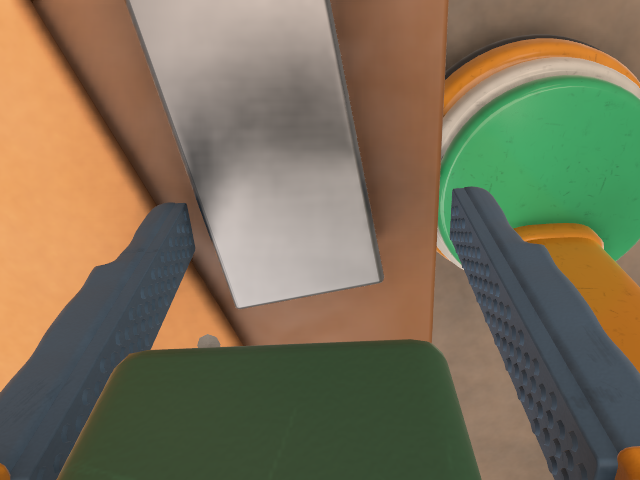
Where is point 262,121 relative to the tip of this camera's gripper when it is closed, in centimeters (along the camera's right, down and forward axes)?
(-1.6, -2.6, -2.2)

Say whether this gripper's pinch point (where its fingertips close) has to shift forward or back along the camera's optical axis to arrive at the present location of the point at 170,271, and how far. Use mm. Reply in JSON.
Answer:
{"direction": "back", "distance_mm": 22}

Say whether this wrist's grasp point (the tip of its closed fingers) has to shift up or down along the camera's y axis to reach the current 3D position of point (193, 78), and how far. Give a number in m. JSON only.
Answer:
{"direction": "up", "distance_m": 0.036}

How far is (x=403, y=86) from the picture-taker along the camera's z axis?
17.2 cm

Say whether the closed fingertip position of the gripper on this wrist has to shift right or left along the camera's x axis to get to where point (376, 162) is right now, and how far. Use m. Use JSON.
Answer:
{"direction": "right", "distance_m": 0.019}

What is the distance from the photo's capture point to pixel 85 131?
0.559 ft

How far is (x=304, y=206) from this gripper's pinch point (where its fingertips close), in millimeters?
11

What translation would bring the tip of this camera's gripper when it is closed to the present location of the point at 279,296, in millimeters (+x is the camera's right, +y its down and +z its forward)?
(-13, 25, 5)

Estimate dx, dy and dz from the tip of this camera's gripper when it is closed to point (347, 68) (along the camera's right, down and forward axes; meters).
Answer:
(0.009, -0.047, 0.001)

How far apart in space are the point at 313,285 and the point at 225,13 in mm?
83

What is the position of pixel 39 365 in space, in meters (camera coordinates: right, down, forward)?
(-0.052, 0.023, 0.100)

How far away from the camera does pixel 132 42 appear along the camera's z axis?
165mm

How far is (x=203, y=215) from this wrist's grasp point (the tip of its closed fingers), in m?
0.036

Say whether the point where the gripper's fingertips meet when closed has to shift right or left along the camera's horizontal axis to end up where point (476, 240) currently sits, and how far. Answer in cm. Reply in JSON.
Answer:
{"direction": "right", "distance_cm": 4.0}

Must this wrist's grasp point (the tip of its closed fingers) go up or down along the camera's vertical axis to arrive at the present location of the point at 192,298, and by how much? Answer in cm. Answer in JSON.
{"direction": "down", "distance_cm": 2.8}

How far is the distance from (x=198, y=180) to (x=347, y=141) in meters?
0.044

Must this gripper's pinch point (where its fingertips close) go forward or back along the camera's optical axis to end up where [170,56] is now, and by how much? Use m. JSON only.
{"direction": "back", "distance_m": 0.030}

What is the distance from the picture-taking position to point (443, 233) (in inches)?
33.71

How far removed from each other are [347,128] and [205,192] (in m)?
0.045

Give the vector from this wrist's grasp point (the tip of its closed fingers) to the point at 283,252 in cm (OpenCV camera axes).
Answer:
(-1.1, 1.0, -0.2)
